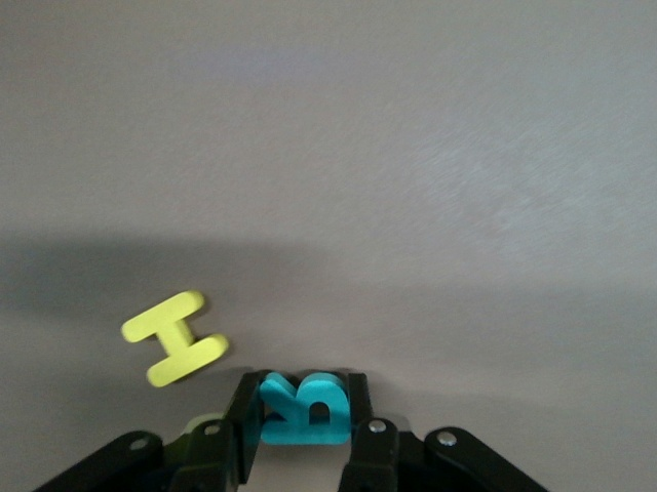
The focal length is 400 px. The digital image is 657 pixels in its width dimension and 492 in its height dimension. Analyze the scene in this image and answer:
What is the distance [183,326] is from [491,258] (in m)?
0.127

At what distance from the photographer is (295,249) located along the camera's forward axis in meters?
0.161

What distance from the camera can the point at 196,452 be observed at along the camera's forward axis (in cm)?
10.4

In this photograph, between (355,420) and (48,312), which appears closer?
(355,420)

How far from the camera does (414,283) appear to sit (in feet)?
0.529

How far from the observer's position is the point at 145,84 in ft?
0.518

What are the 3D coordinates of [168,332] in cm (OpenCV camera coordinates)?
(-6.4, 3.3, 15.6)

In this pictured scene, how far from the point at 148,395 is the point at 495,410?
0.144 metres

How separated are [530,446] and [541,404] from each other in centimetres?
1.9

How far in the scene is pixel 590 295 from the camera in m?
0.161

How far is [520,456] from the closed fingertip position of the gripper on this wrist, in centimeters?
9.5

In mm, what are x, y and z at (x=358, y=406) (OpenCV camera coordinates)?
(9, 52, 131)

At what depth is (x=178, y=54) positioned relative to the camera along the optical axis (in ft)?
0.515

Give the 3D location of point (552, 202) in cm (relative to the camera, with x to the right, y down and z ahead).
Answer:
(8.9, -1.8, 15.9)

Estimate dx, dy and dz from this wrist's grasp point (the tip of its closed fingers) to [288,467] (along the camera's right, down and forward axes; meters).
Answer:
(-0.007, 0.032, 0.000)

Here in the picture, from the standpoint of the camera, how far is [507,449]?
0.164 m

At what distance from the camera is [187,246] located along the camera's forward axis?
161mm

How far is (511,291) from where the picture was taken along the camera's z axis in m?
0.161

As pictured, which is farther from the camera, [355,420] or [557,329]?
[557,329]

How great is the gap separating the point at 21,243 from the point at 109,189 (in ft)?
0.142

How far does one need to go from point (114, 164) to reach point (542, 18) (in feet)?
0.593

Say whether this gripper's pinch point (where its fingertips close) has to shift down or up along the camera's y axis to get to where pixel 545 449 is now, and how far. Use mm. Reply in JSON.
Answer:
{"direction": "down", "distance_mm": 25}

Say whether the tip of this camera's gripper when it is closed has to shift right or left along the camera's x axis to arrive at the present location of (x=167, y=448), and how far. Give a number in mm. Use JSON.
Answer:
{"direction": "left", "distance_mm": 36}

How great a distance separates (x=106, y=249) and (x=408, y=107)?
13.5cm

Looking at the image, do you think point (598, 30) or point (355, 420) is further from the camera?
point (598, 30)
